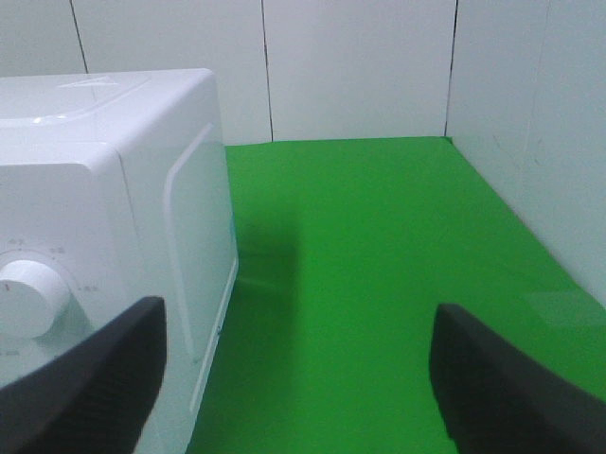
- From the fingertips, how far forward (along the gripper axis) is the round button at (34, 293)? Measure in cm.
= 10.3
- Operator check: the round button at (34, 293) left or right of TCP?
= left
